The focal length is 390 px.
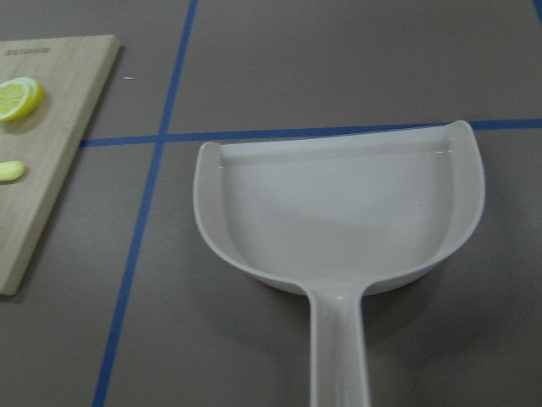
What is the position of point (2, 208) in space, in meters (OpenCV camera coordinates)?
(-0.269, 0.002, 0.392)

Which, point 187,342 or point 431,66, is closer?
point 187,342

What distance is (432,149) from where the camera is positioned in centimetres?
35.0

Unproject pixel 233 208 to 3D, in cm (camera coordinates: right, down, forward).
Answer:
(-3.5, 0.2, 36.0)

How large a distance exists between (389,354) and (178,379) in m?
0.159

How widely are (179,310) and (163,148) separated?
173 mm

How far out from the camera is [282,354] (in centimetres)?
29.5

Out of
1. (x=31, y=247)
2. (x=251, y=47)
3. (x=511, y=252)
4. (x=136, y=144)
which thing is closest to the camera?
(x=511, y=252)

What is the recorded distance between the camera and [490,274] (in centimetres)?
29.3

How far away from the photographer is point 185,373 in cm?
30.2

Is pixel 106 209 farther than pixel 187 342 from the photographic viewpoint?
Yes

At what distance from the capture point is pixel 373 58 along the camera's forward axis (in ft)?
1.360

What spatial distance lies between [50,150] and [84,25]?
0.746 ft

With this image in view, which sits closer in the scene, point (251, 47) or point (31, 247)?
point (31, 247)

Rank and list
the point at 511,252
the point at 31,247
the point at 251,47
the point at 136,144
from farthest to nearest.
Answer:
the point at 251,47 → the point at 136,144 → the point at 31,247 → the point at 511,252

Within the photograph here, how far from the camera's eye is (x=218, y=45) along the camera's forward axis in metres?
0.469

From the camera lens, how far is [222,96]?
42.9 centimetres

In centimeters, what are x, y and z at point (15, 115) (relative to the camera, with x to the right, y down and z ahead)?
(-28.0, -9.9, 42.9)

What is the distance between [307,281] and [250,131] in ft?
0.552

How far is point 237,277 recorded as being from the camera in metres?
0.329

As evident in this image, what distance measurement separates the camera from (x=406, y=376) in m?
0.273

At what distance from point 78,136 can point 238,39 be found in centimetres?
21.3

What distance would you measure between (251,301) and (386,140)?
18.7 cm
